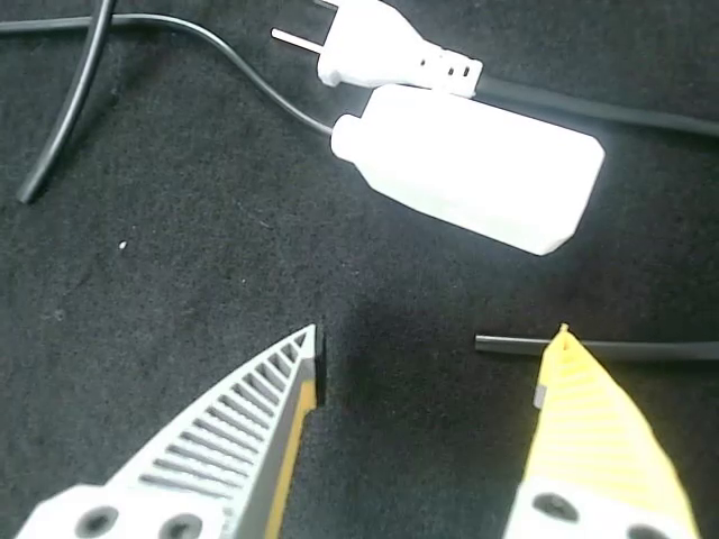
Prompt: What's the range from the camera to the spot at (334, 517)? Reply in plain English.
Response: The distance between the lens and the spot at (334, 517) is 155 millimetres.

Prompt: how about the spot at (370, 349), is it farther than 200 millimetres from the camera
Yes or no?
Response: No.

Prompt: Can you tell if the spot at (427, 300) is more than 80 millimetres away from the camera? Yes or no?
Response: Yes.

